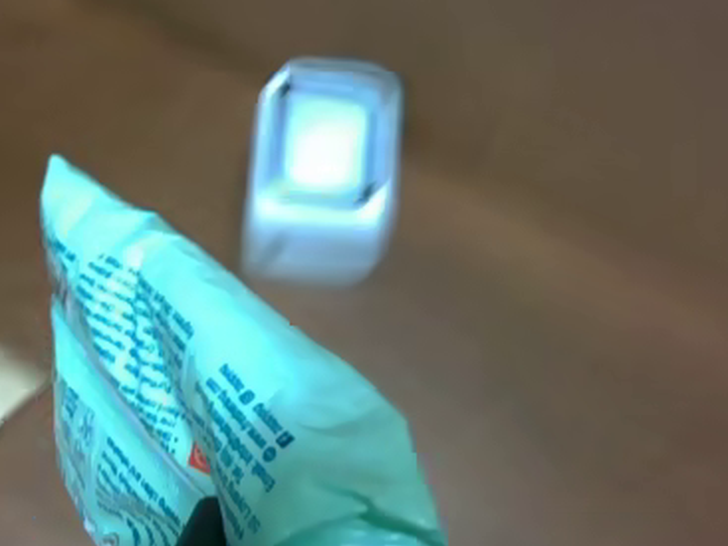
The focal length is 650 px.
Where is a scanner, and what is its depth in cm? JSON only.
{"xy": [328, 165], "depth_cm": 42.1}
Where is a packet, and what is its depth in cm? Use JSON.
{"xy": [233, 443], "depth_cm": 8.4}
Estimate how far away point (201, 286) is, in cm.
10.6
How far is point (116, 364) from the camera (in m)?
0.11
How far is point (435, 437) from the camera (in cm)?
42.4
